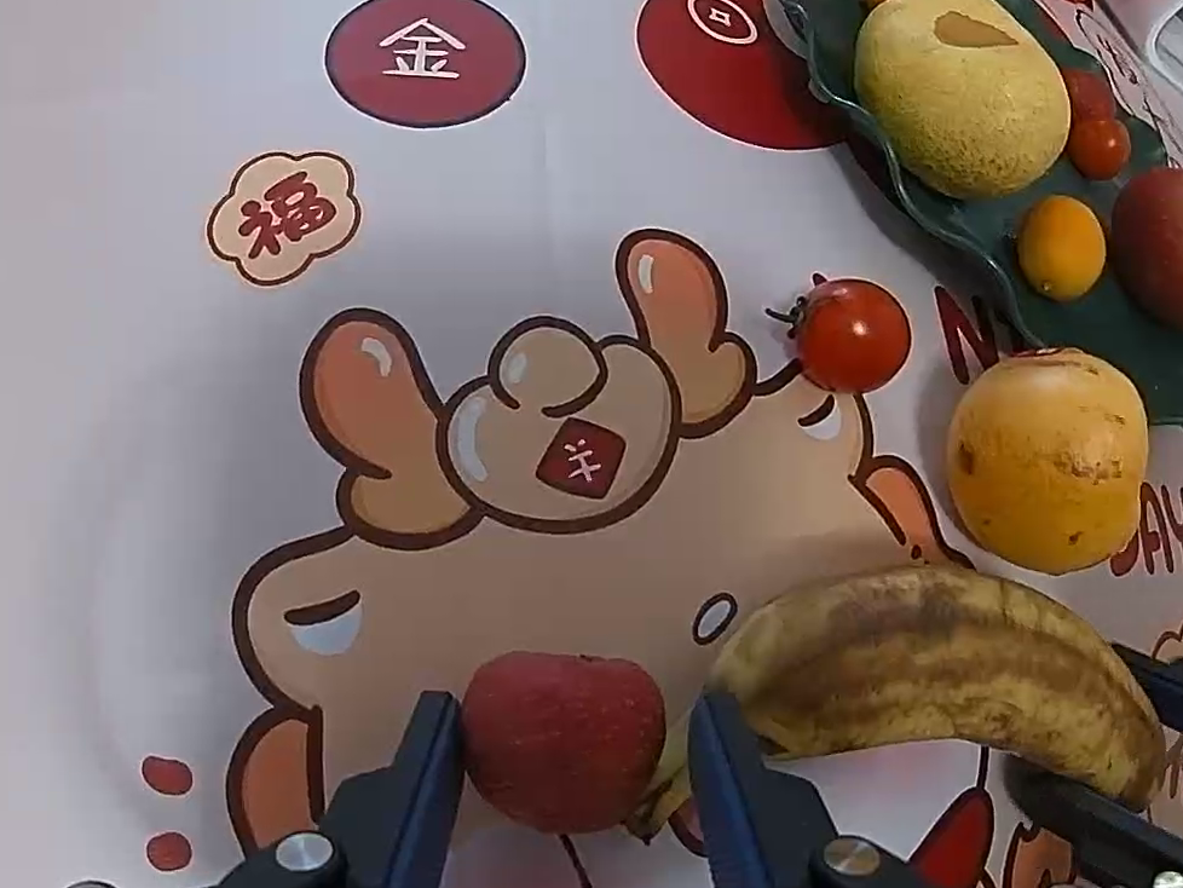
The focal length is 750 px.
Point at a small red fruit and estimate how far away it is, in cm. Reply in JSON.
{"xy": [563, 741], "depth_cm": 10.6}
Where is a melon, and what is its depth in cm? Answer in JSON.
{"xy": [962, 88], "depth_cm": 15.5}
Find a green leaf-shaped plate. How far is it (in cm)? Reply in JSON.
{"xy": [1163, 361], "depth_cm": 21.0}
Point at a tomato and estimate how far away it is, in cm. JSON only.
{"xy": [854, 334], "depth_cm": 15.3}
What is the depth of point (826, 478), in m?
0.166
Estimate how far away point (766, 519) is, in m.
0.159
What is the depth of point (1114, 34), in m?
0.351
